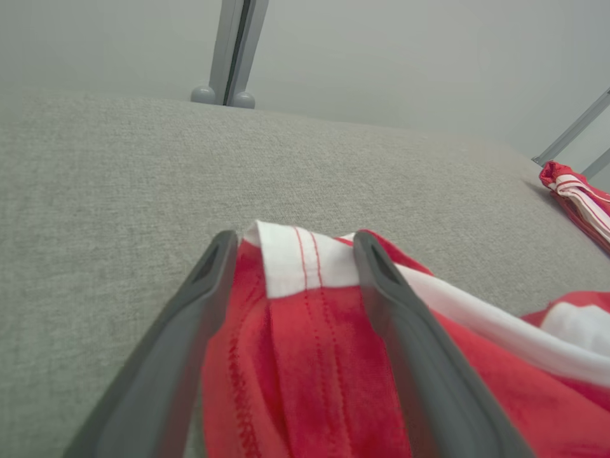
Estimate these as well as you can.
Straight-line distance, the surface at [169, 346] to the surface at [600, 201]: 43.6 cm.
Of the two, the surface at [528, 284] and the surface at [600, 201], the farther is the surface at [600, 201].
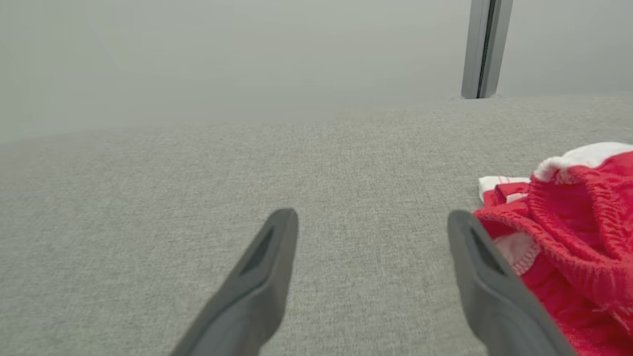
Straight-line distance, the surface at [360, 211] to the surface at [591, 277]: 13.0 cm.
Of the two, the surface at [310, 153] and the surface at [307, 314], the farther is the surface at [310, 153].
